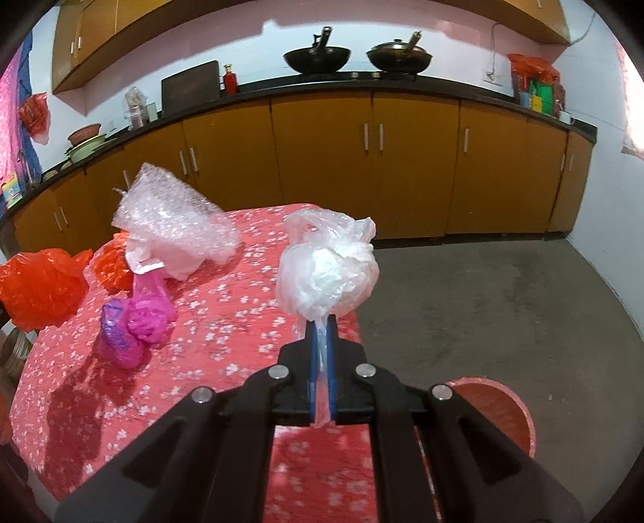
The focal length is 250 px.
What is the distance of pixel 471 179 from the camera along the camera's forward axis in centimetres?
92.0

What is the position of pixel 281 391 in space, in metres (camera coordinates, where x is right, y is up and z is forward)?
(-0.012, -0.041, 0.071)

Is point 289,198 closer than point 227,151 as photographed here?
No

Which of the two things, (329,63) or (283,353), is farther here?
(329,63)

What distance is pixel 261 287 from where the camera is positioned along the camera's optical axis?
28.2 centimetres

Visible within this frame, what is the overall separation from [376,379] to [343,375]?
1.2 centimetres

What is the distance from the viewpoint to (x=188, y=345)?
0.711ft

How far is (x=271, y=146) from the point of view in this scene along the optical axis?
868mm

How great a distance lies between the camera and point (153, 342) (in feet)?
0.67

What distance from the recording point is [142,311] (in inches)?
8.40

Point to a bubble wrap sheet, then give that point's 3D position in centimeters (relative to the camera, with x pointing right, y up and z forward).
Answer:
(173, 213), at (-17.2, 5.7, 25.0)

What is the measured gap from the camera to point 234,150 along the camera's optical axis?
0.87m

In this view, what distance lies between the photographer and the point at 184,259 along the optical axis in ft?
0.91

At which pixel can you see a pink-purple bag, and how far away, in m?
[133,322], 0.193 m

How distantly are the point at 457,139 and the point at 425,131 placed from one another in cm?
15.3

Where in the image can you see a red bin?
(503,410)

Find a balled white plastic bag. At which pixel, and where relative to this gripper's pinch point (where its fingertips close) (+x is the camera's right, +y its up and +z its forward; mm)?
(328, 270), offset (3, 33, -17)

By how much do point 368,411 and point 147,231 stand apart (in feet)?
0.87

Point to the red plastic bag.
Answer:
[40,286]

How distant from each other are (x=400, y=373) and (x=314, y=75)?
1.25 meters

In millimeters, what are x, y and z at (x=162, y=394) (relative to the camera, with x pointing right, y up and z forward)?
(-145, -121, 169)

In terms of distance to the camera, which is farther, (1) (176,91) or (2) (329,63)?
(1) (176,91)

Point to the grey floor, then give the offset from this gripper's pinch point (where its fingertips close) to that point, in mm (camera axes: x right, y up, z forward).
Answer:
(483, 302), offset (657, -124, 703)
